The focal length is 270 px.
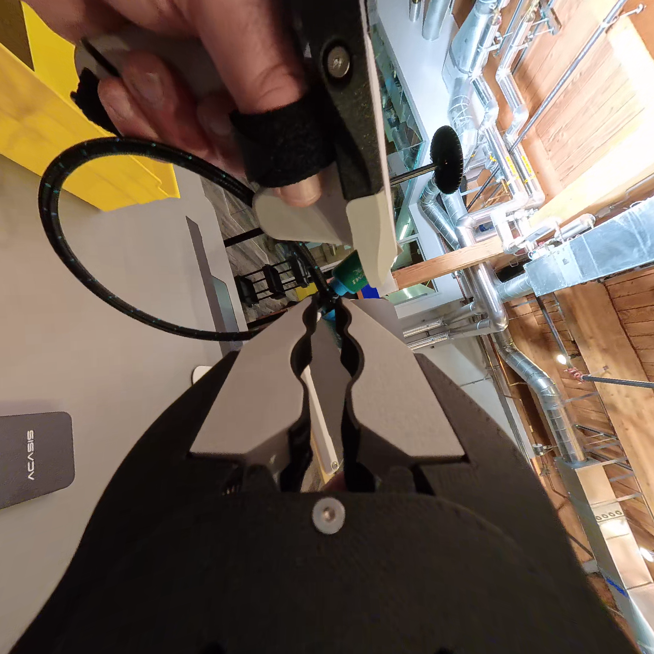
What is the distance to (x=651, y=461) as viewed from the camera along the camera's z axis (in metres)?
2.491

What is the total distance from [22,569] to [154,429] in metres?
0.249

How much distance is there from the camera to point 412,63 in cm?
312.1

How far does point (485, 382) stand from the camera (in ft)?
14.741

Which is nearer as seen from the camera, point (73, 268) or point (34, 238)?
point (73, 268)

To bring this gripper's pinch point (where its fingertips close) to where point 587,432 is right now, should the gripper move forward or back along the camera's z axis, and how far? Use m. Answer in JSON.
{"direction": "forward", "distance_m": 3.369}

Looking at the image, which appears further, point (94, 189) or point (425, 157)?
point (425, 157)

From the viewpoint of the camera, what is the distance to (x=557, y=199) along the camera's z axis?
89.30 inches

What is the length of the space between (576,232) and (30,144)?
9.693 ft

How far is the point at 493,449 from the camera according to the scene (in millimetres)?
65

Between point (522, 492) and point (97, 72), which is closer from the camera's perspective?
point (522, 492)

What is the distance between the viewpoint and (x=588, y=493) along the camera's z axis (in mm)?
2703

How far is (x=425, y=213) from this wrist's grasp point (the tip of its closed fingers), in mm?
4239

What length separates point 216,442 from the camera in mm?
66

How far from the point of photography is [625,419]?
2.558 m

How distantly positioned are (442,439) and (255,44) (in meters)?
0.114

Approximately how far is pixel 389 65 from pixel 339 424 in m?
5.251

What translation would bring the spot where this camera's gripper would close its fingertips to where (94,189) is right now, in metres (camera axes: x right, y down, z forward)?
(-0.277, -0.150, 0.174)

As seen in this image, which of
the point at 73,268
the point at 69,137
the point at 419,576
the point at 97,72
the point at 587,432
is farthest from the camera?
the point at 587,432

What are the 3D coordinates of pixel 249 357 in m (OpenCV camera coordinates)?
(-0.026, 0.010, 0.093)

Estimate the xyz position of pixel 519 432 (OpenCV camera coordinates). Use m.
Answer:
(2.919, 1.593, 4.158)

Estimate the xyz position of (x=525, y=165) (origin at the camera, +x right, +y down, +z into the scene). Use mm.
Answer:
(1938, -1578, 2685)

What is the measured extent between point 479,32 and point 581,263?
227.9 cm

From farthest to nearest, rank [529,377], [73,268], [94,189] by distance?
[529,377] → [94,189] → [73,268]

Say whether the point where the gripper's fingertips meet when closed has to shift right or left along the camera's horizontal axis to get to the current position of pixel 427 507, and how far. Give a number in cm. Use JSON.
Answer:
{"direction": "right", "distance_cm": 1.8}

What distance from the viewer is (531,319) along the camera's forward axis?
3.844 metres

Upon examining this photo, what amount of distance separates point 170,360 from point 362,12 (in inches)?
17.04
